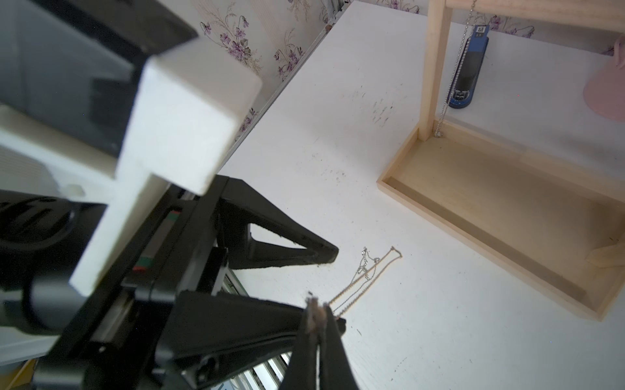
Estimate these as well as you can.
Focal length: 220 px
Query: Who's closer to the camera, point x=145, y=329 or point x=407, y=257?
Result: Point x=145, y=329.
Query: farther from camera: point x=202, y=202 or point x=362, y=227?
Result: Point x=362, y=227.
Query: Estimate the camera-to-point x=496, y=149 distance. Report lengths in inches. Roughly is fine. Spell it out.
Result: Fourteen inches.
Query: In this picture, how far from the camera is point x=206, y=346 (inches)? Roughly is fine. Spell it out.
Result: Three inches.
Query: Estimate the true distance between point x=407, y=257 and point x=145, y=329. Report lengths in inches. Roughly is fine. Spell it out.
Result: Fourteen inches.
